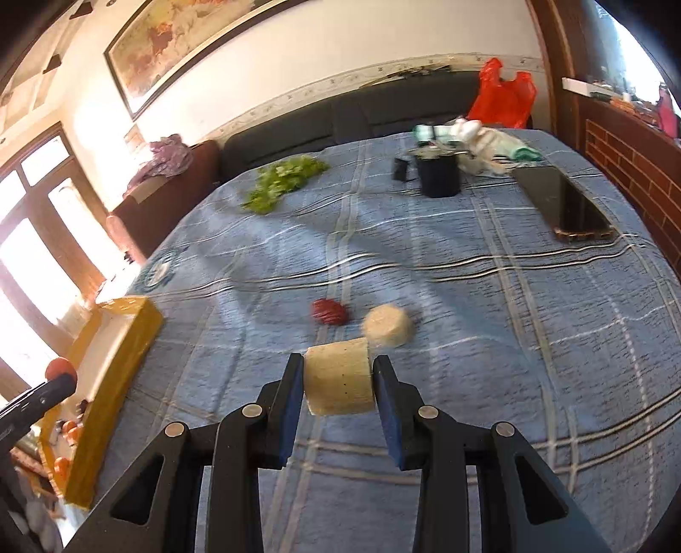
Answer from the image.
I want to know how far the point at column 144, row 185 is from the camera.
Estimated at 108.9cm.

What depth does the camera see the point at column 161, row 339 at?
I'd estimate 27.3cm.

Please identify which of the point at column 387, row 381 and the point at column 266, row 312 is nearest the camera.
It's the point at column 387, row 381.

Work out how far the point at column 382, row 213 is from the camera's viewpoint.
I'd say 27.2cm.

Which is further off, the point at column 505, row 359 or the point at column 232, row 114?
The point at column 232, row 114 sits farther back.

